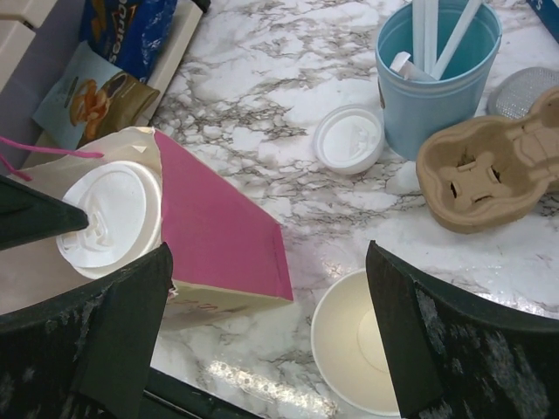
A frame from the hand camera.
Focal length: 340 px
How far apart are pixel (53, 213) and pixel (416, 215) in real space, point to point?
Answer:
roughly 14.7 inches
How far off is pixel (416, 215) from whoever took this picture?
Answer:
roughly 16.6 inches
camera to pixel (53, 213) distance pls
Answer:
roughly 9.6 inches
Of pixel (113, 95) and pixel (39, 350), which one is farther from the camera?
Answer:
pixel (113, 95)
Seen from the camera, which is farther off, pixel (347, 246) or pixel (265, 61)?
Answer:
pixel (265, 61)
